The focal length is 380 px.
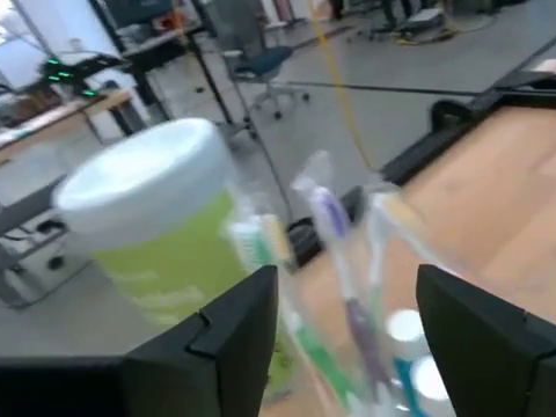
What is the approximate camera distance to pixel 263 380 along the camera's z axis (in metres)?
0.089

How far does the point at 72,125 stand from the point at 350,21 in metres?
4.159

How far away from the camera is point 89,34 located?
3886mm

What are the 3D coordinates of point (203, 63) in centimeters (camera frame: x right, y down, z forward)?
(-58.4, -115.1, 303.5)

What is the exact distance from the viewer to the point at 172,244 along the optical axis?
21.5 cm

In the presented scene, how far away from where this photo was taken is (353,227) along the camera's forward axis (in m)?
0.442

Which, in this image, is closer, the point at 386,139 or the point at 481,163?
the point at 481,163

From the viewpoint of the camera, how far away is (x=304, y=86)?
396.8 centimetres

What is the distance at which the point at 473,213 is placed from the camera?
0.389m

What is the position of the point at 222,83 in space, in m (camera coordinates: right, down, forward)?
(-0.474, -1.091, 3.347)

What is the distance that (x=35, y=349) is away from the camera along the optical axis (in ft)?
6.502

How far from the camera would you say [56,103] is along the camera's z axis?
2.598m

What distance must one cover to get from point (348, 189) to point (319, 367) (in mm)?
1919

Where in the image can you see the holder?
(382, 401)

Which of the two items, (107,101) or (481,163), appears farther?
(107,101)

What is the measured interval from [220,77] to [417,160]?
3107 millimetres

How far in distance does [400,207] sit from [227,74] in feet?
11.214

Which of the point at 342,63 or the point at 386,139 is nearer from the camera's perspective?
the point at 386,139
